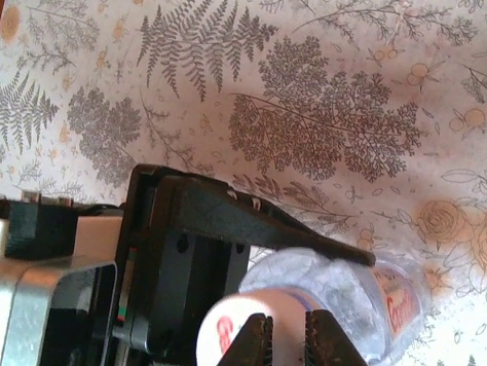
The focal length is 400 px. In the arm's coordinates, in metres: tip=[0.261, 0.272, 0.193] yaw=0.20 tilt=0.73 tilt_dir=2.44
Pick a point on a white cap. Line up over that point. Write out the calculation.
White cap: at (286, 305)
Where the gripper would land: (293, 329)
Offset right in the image: about -0.003 m
Offset up in the image: about 0.005 m
Image right, in the arm's axes = (cos(yaw), sin(yaw)) = (cos(0.20), sin(0.20)) = (0.980, 0.199)
Image up, in the arm's axes = (-sin(yaw), cos(yaw)) = (-0.199, 0.980)
Move = offset right * image right + offset up * image up = -0.003 * (0.980, 0.199) + 0.005 * (-0.199, 0.980) = (-0.004, 0.004) m
Goal = tip + move = (0.261, 0.272) + (-0.004, 0.004) = (0.257, 0.276) m
Distance to move = sqrt((-0.004)^2 + 0.004^2) = 0.006 m
Lined up before the move (within 0.02 m)? 0.006 < 0.02, so yes
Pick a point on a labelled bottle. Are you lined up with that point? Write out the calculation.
Labelled bottle: at (379, 303)
Where the gripper would land: (293, 329)
Offset right in the image: about 0.010 m
Offset up in the image: about 0.000 m
Image right, in the arm's axes = (cos(yaw), sin(yaw)) = (cos(0.20), sin(0.20)) = (0.980, 0.199)
Image up, in the arm's axes = (-sin(yaw), cos(yaw)) = (-0.199, 0.980)
Move = offset right * image right + offset up * image up = 0.010 * (0.980, 0.199) + 0.000 * (-0.199, 0.980) = (0.010, 0.002) m
Goal = tip + move = (0.261, 0.272) + (0.010, 0.002) = (0.271, 0.274) m
Distance to move = sqrt(0.010^2 + 0.002^2) = 0.010 m
Lined up (within 0.02 m)? 0.010 < 0.02, so yes
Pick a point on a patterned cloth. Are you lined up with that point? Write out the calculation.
Patterned cloth: at (409, 96)
Where the gripper would land: (293, 329)
Offset right in the image: about -0.005 m, ignoring height (the point only appears right of the landing spot because of the viewpoint)
Offset up in the image: about 0.111 m
Image right, in the arm's axes = (cos(yaw), sin(yaw)) = (cos(0.20), sin(0.20)) = (0.980, 0.199)
Image up, in the arm's axes = (-sin(yaw), cos(yaw)) = (-0.199, 0.980)
Move = offset right * image right + offset up * image up = -0.005 * (0.980, 0.199) + 0.111 * (-0.199, 0.980) = (-0.027, 0.108) m
Goal = tip + move = (0.261, 0.272) + (-0.027, 0.108) = (0.234, 0.380) m
Distance to move = sqrt((-0.027)^2 + 0.108^2) = 0.111 m
Lined up (within 0.02 m)? 0.111 >= 0.02, so no
